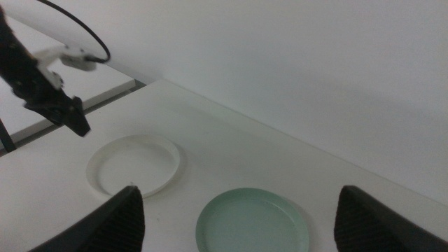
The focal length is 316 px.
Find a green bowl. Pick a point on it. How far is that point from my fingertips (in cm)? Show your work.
Where the fingertips would meet: at (238, 212), depth: about 11.9 cm
Green bowl: at (252, 227), depth: about 55.1 cm
Forward = object depth - fingertip depth = 55.1 - 11.9 = 43.2 cm
Right of the fingertips: about 5.1 cm
Down from the fingertips: about 14.2 cm
Total distance = sqrt(forward^2 + right^2 + down^2) = sqrt(43.2^2 + 5.1^2 + 14.2^2) = 45.8 cm
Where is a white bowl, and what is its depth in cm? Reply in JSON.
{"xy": [133, 166], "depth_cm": 66.4}
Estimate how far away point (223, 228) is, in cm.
54.8
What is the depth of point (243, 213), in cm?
57.7
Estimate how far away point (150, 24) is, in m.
0.905
